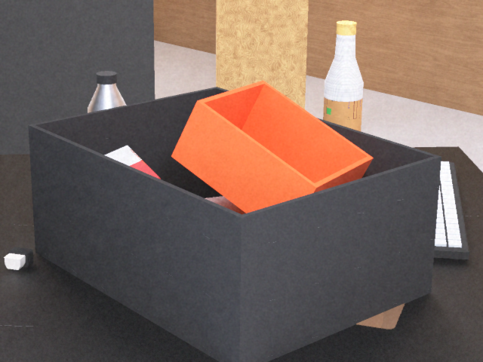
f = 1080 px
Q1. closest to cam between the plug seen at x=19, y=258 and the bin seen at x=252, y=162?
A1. The bin is the nearer one.

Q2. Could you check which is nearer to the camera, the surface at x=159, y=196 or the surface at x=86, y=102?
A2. Pretty sure it's the surface at x=159, y=196.

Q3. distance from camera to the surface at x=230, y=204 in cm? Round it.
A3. I'd say 122 centimeters.

